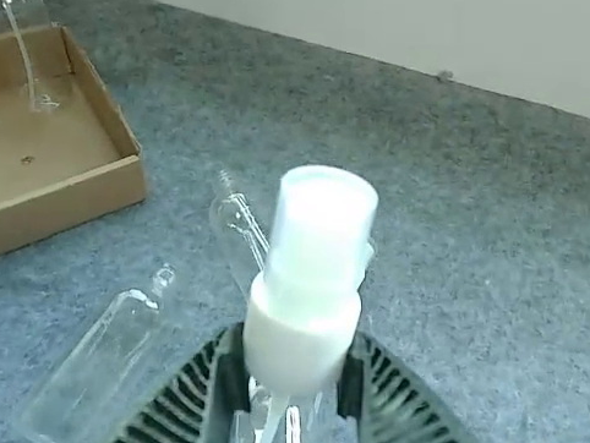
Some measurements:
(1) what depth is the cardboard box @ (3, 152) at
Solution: 39.0 centimetres
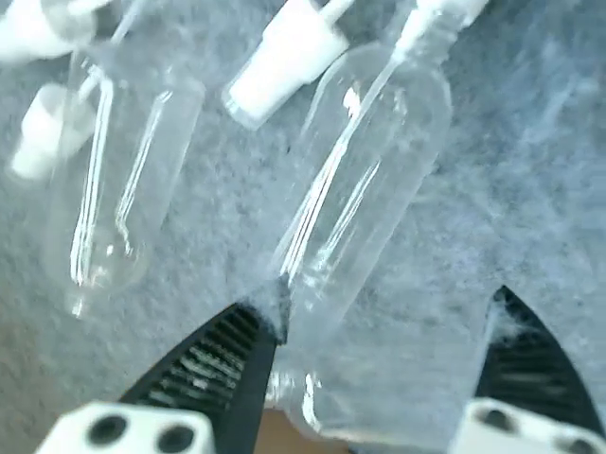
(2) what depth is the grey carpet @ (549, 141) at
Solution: 13.8 centimetres
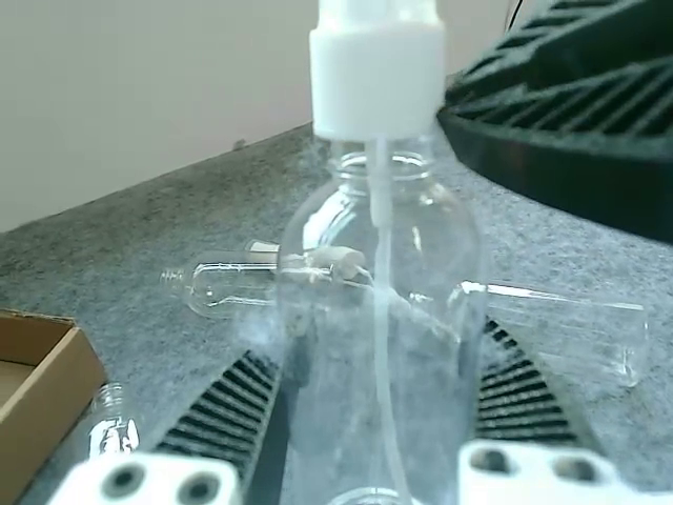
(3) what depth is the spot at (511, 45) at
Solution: 8.2 centimetres
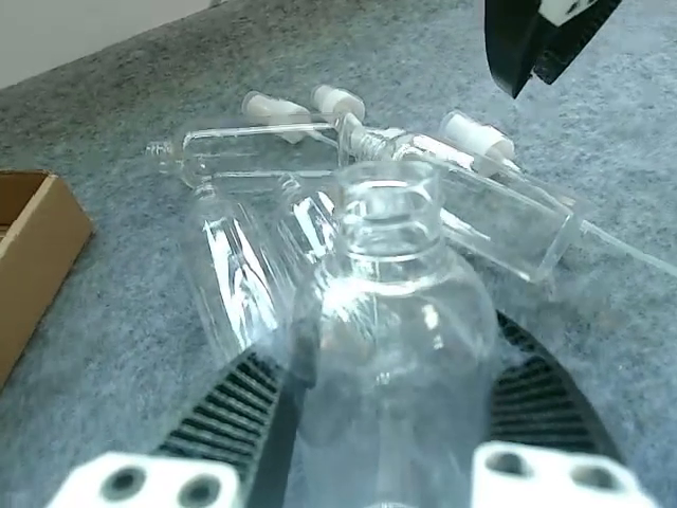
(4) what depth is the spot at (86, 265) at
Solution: 24.9 centimetres
